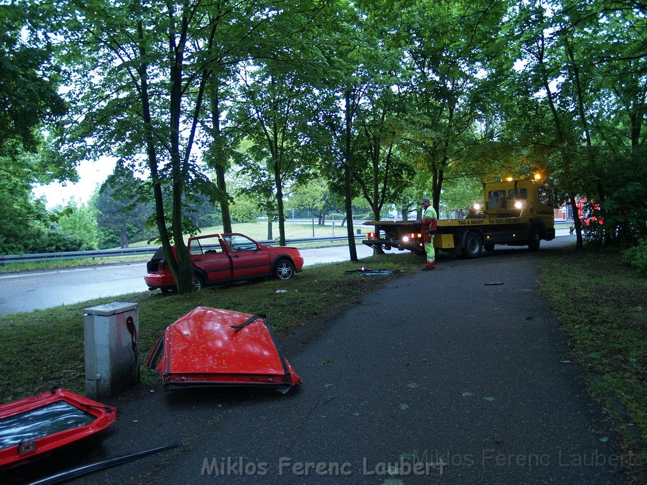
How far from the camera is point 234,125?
592 inches

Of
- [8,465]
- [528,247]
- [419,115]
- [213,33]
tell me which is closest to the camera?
[8,465]

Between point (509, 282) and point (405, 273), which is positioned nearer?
point (509, 282)

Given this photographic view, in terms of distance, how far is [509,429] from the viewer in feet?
12.0

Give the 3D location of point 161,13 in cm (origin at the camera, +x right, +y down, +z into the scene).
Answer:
(-335, -473, 982)

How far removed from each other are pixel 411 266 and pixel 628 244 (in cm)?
737

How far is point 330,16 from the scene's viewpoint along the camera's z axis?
9258 mm

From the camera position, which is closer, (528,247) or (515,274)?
(515,274)

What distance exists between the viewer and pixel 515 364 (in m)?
5.19

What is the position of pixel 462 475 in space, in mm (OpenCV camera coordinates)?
(896, 1502, 3061)

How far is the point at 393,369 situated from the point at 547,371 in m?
1.58

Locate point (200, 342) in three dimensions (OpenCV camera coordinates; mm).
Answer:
(-1218, 993, 4715)

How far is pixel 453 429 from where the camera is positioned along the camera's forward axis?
370 cm

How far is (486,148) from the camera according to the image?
1695 cm

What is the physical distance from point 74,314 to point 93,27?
240 inches

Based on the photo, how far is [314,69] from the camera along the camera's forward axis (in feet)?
33.0

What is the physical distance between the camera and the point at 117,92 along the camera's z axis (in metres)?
11.3

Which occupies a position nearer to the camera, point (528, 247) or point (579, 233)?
point (579, 233)

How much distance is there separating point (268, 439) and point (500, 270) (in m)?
10.8

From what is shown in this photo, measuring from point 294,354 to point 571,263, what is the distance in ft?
36.0

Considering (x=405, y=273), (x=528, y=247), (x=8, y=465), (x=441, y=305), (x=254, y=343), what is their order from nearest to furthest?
(x=8, y=465) < (x=254, y=343) < (x=441, y=305) < (x=405, y=273) < (x=528, y=247)

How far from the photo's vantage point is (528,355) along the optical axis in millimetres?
5473

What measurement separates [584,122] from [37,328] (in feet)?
57.3
